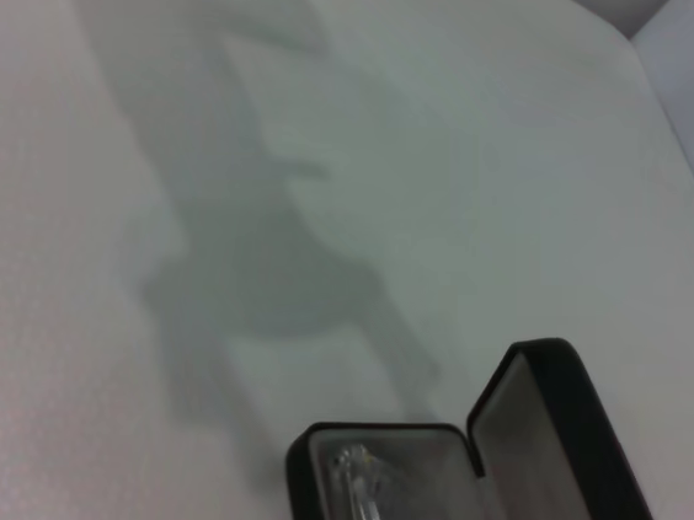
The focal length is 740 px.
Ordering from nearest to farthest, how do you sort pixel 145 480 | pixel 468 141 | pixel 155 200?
pixel 145 480 < pixel 155 200 < pixel 468 141

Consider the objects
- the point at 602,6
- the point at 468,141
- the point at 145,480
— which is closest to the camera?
the point at 145,480

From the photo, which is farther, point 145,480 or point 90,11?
point 90,11

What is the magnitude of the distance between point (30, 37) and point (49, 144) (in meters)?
0.052

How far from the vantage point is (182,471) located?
22.2 centimetres

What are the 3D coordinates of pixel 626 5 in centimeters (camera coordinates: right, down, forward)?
(24.4, -22.2, 65.1)

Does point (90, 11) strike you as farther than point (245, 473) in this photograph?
Yes

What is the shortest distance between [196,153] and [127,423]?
0.389ft

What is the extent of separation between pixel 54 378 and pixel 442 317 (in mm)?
162

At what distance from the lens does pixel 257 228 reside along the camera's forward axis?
293mm

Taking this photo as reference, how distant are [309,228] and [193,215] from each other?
0.051 meters

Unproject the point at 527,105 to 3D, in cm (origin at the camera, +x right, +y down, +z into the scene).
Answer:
(12.0, -10.4, 49.7)

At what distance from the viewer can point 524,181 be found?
43.5cm

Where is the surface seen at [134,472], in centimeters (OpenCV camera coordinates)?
(-6.1, 6.1, 21.6)

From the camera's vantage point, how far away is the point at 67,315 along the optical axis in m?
0.231

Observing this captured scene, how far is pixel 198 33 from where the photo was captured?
0.344m

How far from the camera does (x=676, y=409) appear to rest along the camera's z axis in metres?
0.377

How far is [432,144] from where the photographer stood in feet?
1.313

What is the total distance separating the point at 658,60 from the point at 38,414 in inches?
21.97

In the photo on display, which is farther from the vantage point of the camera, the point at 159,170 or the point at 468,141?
the point at 468,141

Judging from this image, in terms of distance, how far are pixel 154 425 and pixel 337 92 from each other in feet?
0.699

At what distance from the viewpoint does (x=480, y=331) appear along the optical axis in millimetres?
328

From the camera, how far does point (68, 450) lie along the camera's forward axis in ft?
0.686
